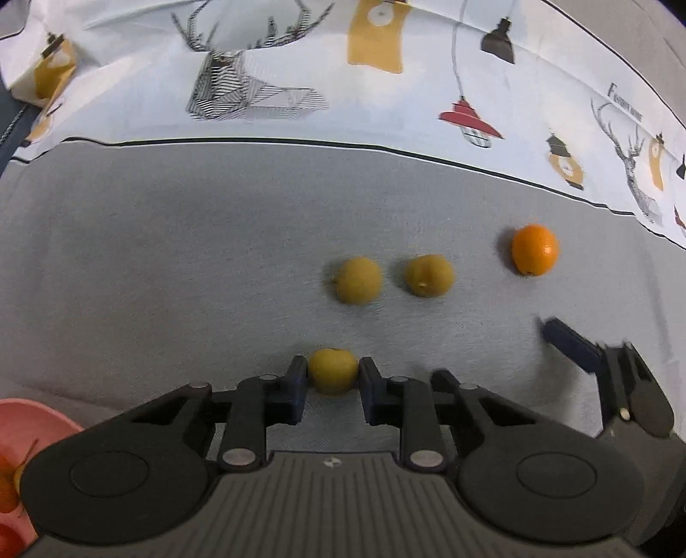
The range from the camera to the point at [177, 190] is 19 cm.
Seen from the camera, the point at [121, 219] lies at a depth of 18 cm.
The distance from the camera to the point at [302, 133] is 23 cm.
Measured from the camera, the point at [455, 417] is 9 cm away.
Measured from the camera, the closer of the point at [321, 274] and the point at [413, 110] is the point at [321, 274].
From the viewpoint of this photo, the point at [224, 358] is 16 cm away.
distance from the point at [302, 133] to the point at [413, 110] is roughly 11 cm
